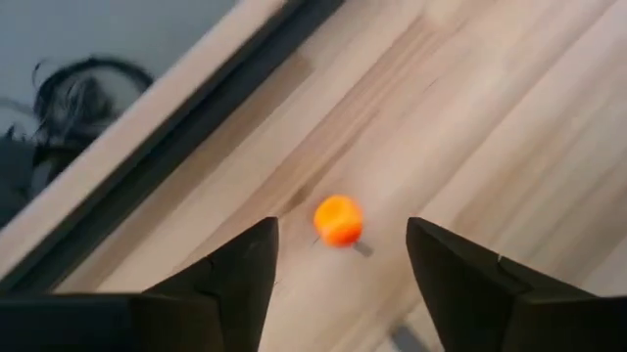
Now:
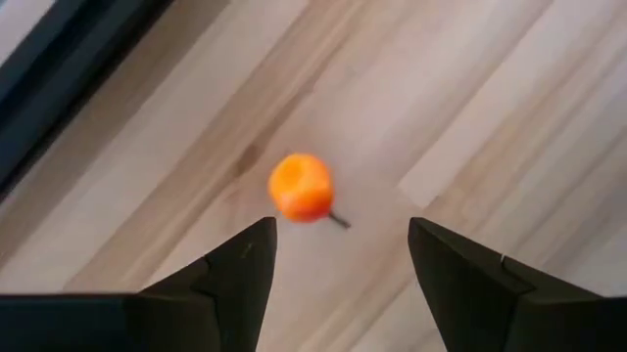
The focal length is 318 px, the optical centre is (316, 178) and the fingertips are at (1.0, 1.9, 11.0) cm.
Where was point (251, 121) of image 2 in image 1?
[301, 173]
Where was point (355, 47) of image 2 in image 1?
[381, 121]
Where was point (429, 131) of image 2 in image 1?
[437, 181]
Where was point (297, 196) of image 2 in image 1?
[336, 226]
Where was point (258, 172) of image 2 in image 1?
[304, 210]
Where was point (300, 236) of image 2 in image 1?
[334, 258]
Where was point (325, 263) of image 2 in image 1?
[351, 281]
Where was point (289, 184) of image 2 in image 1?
[331, 216]
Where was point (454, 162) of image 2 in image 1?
[457, 204]
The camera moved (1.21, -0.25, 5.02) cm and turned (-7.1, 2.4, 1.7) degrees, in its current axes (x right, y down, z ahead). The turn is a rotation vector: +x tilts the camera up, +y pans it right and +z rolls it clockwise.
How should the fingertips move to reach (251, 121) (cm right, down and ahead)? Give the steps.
Same point in image 1: (301, 173)
Lens distortion: small
With the camera's turn undone = (301, 173) rotated by (7.1, -2.4, -1.7) degrees = (287, 134)
Shift in x = 287 - 251 = 36 px
Pixels from centre = 287 - 316 = -29 px
Depth = (focal length · move right - pixels from centre · move ahead) / shift = (318 · 1.21 - (-29) · 5.02) / 36 = (384.78 - (-145.58)) / 36 = 530.36 / 36 = 14.7 cm
Right of the camera = (x - centre x) · depth / focal length = (251 - 316) · 14.7 / 318 = -3.0 cm
Down from the camera = (y - centre y) · depth / focal length = (121 - 178) · 14.7 / 318 = -2.6 cm
From the fingertips = (right, down, depth) - fingertips = (-3.0, -2.6, 14.7) - (1.0, 1.9, 11.0) = (-4.0, -4.5, 3.7) cm
If I closed now, would that point be between the fingertips? no
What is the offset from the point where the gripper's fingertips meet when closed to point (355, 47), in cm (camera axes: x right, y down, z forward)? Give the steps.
Same point in image 1: (381, 121)
Lens distortion: small
With the camera's turn undone = (381, 121) rotated by (7.1, -2.4, -1.7) degrees = (367, 78)
Shift in y = 78 - 47 = 31 px
Pixels from centre = 78 - 178 = -100 px
Depth = (focal length · move down - pixels from centre · move ahead) / shift = (318 · (-0.25) - (-100) · 5.02) / 31 = (-79.5 - (-502)) / 31 = 422.5 / 31 = 13.6 cm
Right of the camera = (x - centre x) · depth / focal length = (355 - 316) · 13.6 / 318 = 1.7 cm
Down from the camera = (y - centre y) · depth / focal length = (47 - 178) · 13.6 / 318 = -5.6 cm
From the fingertips = (right, down, depth) - fingertips = (1.7, -5.6, 13.6) - (1.0, 1.9, 11.0) = (0.7, -7.5, 2.6) cm
If I closed now, would that point be between the fingertips? no
